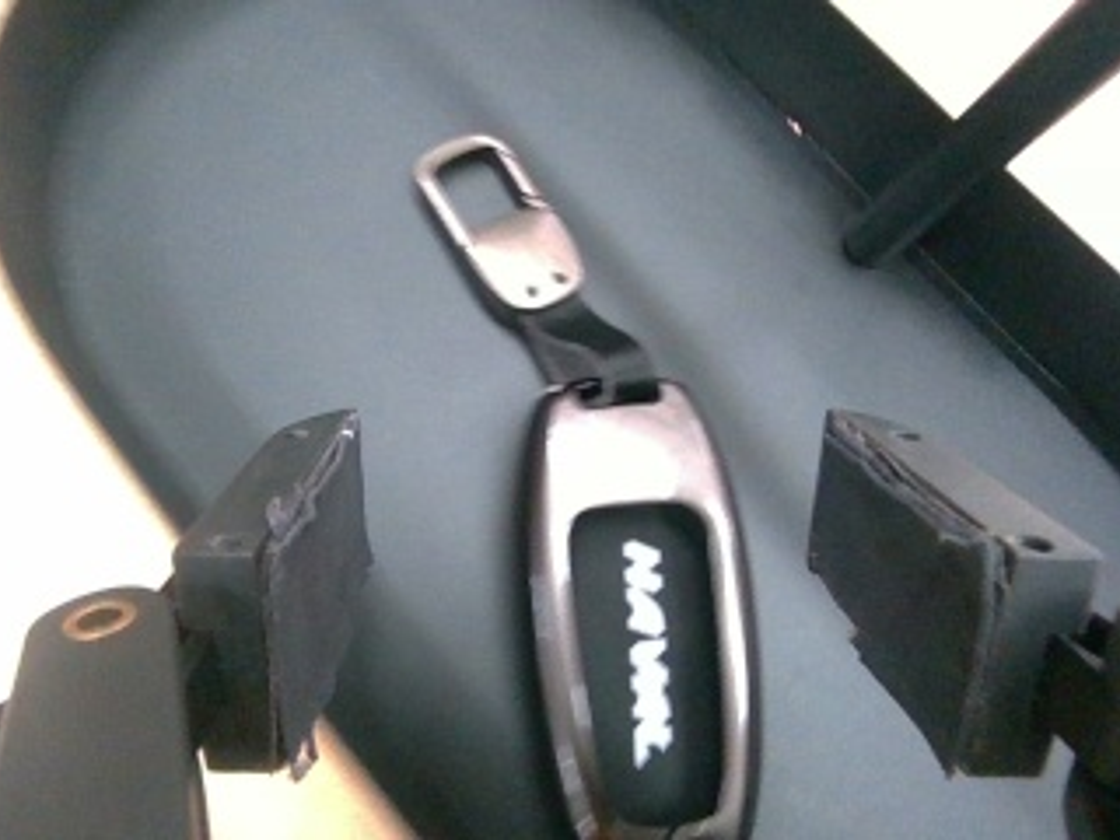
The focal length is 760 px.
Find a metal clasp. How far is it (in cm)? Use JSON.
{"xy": [516, 250], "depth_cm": 16.1}
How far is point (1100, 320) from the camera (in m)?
0.144
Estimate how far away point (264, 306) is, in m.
0.155
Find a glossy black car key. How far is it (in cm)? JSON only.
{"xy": [642, 586], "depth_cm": 13.9}
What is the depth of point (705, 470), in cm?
14.4
